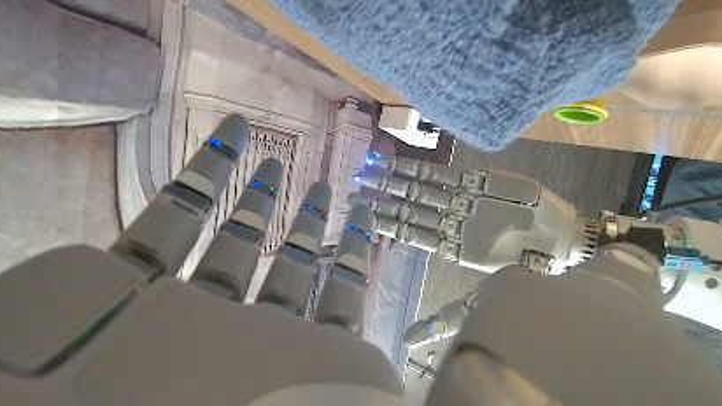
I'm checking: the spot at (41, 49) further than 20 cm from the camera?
yes
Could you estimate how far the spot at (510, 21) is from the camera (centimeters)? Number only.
11
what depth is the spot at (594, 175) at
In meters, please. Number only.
1.95
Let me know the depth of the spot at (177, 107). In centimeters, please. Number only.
48
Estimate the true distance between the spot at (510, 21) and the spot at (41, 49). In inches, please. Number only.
18
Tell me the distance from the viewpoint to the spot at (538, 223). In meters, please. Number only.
0.34
